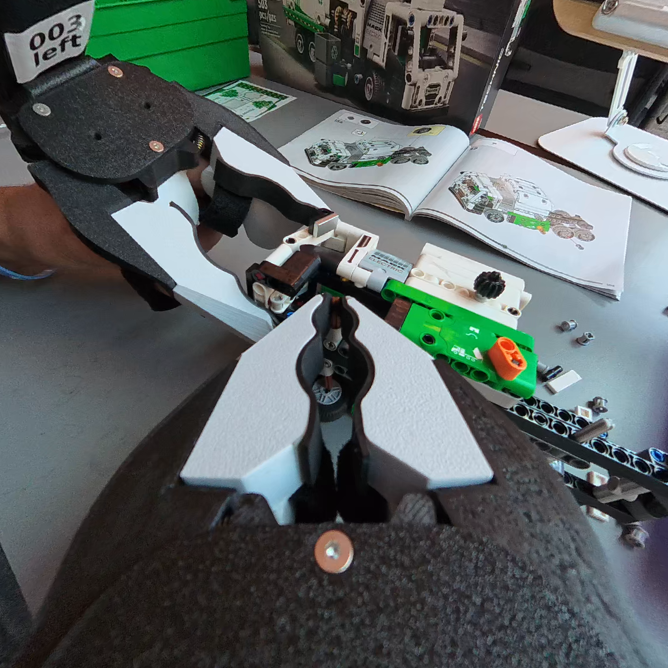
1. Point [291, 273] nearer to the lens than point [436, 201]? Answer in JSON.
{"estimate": true}
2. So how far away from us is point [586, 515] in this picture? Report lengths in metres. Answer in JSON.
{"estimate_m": 0.168}
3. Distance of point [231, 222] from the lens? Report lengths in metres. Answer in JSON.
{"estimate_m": 0.193}
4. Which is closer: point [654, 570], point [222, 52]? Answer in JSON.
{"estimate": "point [654, 570]"}
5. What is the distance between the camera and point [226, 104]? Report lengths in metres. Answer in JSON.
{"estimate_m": 0.457}
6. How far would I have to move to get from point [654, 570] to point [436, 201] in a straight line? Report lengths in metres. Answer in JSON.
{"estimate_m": 0.294}
